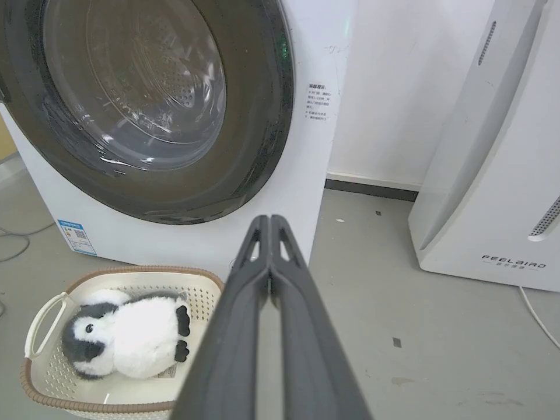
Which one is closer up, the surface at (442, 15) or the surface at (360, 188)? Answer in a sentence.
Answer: That's the surface at (442, 15).
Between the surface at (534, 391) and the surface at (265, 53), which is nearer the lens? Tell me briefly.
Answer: the surface at (265, 53)
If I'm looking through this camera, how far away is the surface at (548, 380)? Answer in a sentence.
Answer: It's about 57.4cm away.
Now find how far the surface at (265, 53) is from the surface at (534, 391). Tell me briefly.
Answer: ~77.2cm
